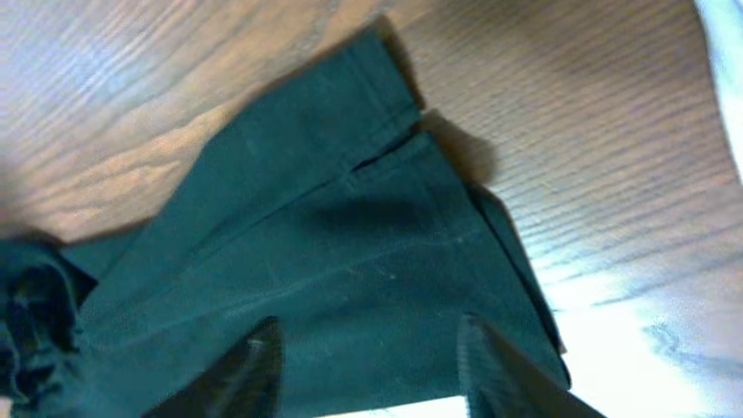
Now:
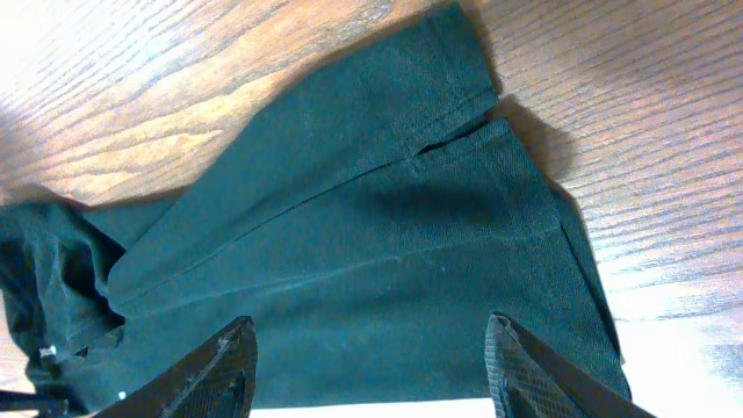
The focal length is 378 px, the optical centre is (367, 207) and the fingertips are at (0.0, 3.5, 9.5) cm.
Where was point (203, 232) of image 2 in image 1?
[168, 260]
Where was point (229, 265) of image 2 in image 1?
[194, 289]
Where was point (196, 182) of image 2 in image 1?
[160, 212]
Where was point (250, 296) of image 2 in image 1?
[218, 318]
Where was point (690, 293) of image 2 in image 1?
[613, 280]
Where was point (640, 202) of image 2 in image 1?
[558, 199]
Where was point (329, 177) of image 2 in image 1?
[276, 198]
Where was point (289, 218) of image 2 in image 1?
[244, 240]
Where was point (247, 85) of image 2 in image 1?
[200, 117]
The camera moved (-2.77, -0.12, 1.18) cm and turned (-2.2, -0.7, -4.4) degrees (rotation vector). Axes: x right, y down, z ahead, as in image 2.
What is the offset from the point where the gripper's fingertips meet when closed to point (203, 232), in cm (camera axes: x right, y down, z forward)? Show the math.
Match in image 1: (168, 260)
Lens distortion: small
Corrected for the turn = (168, 260) rotated by (2.2, 0.7, 4.4) degrees = (172, 230)
Shift in x = 172 - 203 = -31 px
Pixels from centre = 172 - 367 = -195 px
Depth = (focal length * move right - pixels from centre * move ahead) / shift = (378 * (-2.77) - (-195) * 1.18) / (-31) = (-1047.06 - (-230.1)) / (-31) = -816.96 / (-31) = 26.4 cm
Right of the camera = (x - centre x) * depth / focal length = (203 - 367) * 26.4 / 378 = -11.5 cm
Down from the camera = (y - centre y) * depth / focal length = (232 - 207) * 26.4 / 378 = 1.7 cm
Offset = (right, down, depth) - fingertips = (-11.5, 1.7, 26.4) - (0.0, 3.5, 9.5) = (-11.5, -1.8, 16.9) cm
If I closed now, would that point be between the fingertips? no
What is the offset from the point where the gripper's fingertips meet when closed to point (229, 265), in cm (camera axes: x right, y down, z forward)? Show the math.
Match in image 1: (194, 289)
Lens distortion: small
Corrected for the turn = (194, 289) rotated by (2.2, 0.7, 4.4) degrees = (196, 260)
Shift in x = 196 - 229 = -33 px
Pixels from centre = 196 - 367 = -171 px
Depth = (focal length * move right - pixels from centre * move ahead) / shift = (378 * (-2.77) - (-171) * 1.18) / (-33) = (-1047.06 - (-201.78)) / (-33) = -845.28 / (-33) = 25.6 cm
Right of the camera = (x - centre x) * depth / focal length = (229 - 367) * 25.6 / 378 = -9.3 cm
Down from the camera = (y - centre y) * depth / focal length = (265 - 207) * 25.6 / 378 = 3.9 cm
Offset = (right, down, depth) - fingertips = (-9.3, 3.9, 25.6) - (0.0, 3.5, 9.5) = (-9.3, 0.4, 16.1) cm
If I closed now, would that point be between the fingertips? no
